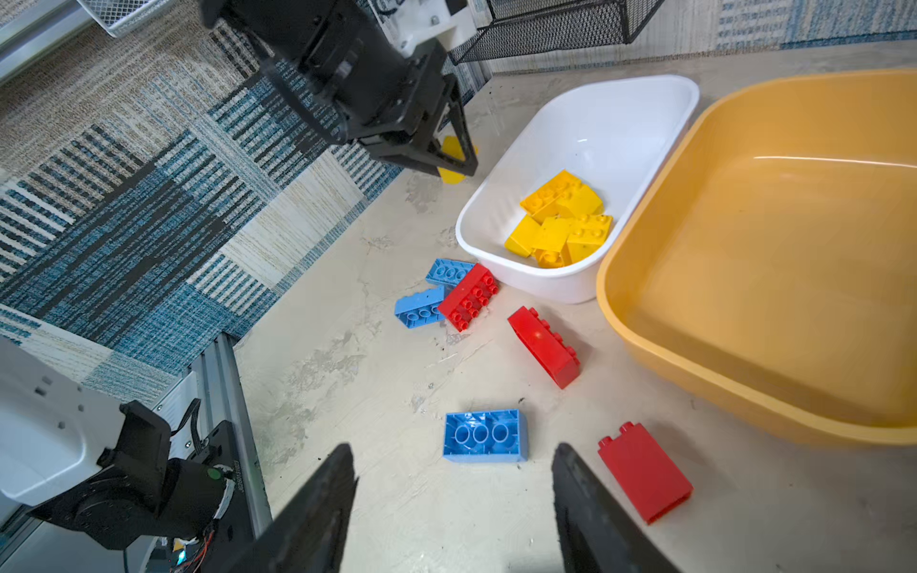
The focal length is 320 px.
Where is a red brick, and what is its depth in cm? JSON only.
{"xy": [645, 475], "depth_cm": 18.8}
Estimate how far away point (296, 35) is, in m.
0.194
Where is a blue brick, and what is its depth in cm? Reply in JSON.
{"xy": [483, 436], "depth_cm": 26.4}
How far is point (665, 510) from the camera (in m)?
0.189
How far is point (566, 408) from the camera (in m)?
0.257
